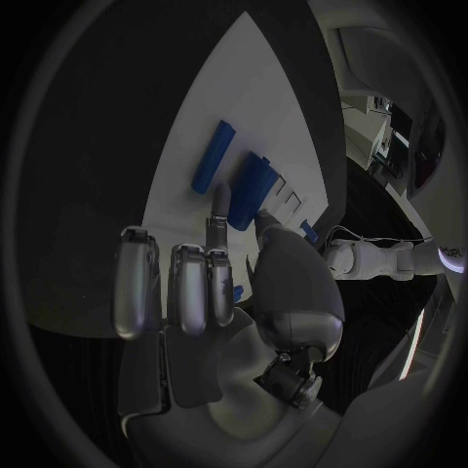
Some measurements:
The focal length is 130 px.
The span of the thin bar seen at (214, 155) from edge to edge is 14 mm.
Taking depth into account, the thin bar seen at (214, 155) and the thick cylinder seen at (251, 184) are 39 mm apart.
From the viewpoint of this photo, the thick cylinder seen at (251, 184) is 113 mm away.
